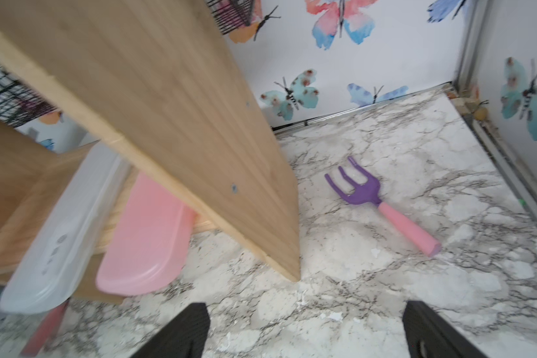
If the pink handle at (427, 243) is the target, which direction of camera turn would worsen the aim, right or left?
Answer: Left
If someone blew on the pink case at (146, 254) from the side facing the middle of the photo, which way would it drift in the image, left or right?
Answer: Left
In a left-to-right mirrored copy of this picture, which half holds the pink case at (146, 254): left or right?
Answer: Right
